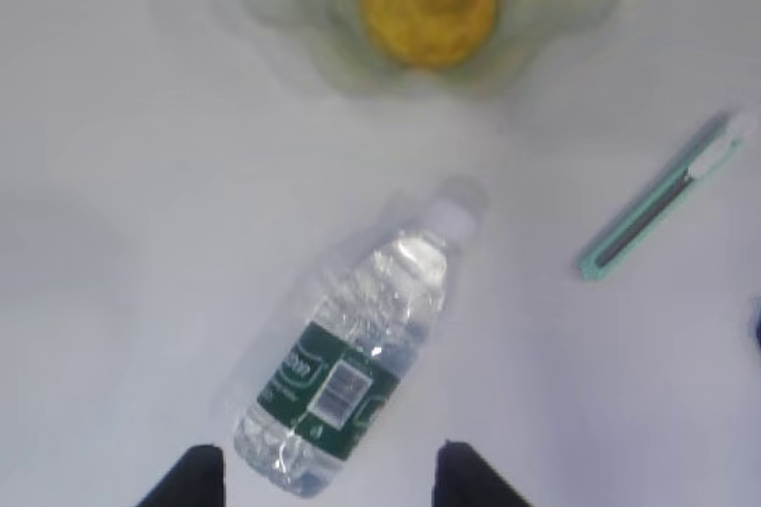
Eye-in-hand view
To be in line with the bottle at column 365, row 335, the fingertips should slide 0.02 m to the right.
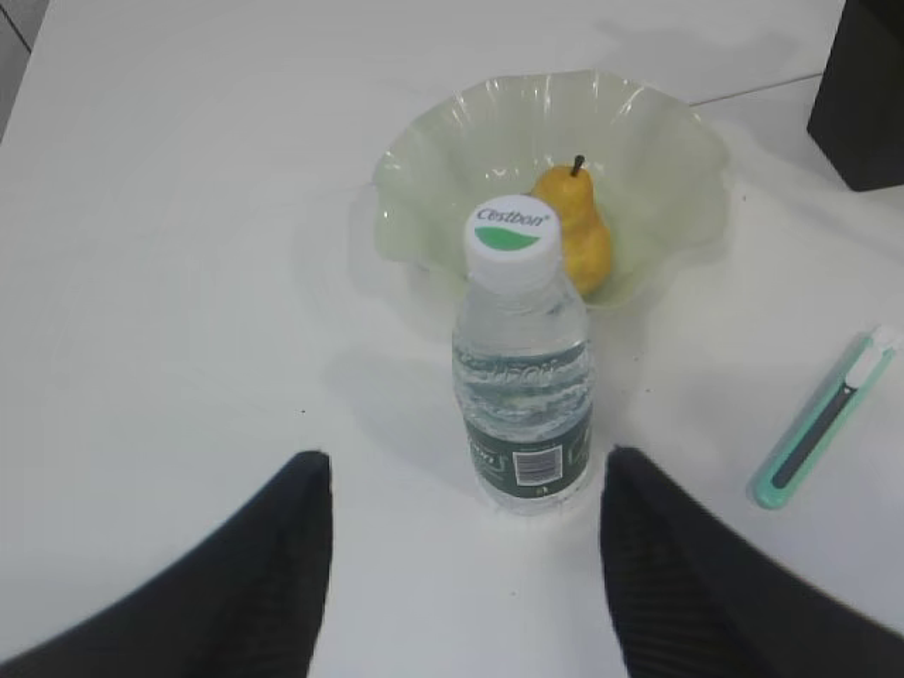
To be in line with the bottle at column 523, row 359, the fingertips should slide 0.02 m to the right.
